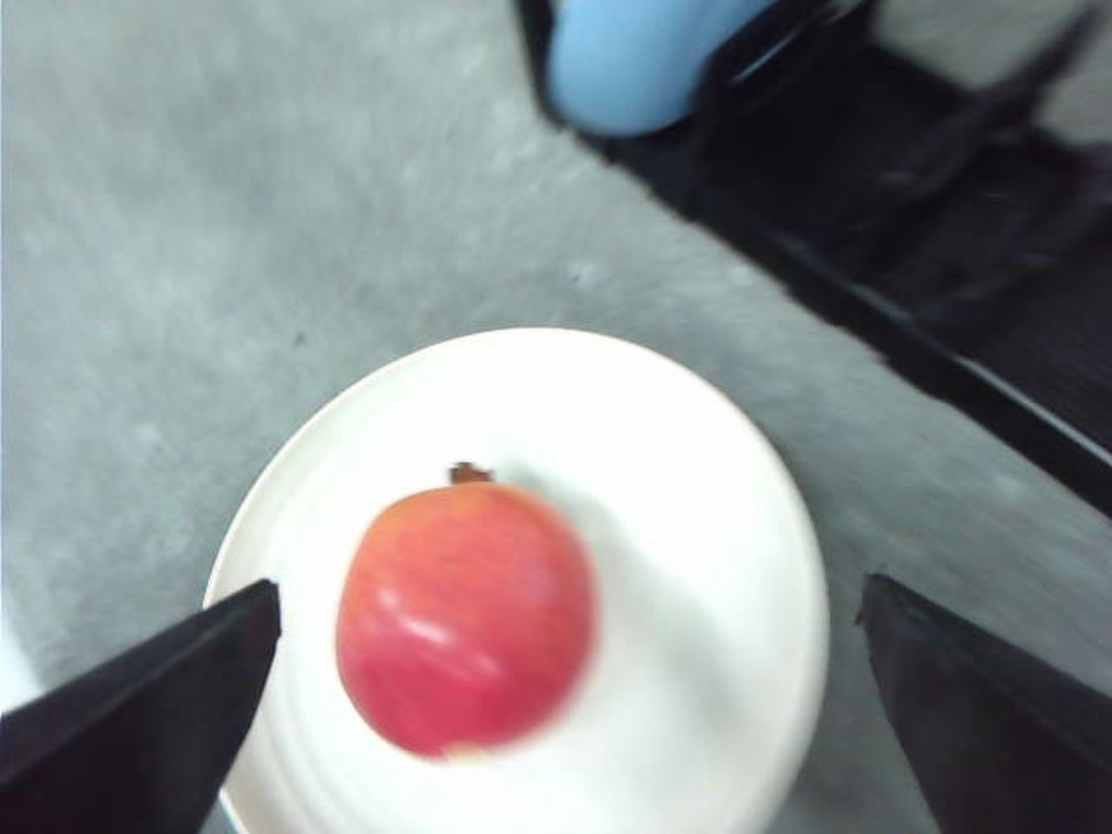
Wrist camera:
If the camera rolled a half turn around its lens axis, which side of the image would the white plate at x=728, y=523 be on, left or right?

left

Which vertical line of a 3x3 composition grid lies farther from the white plate at x=728, y=523: left or right?

left

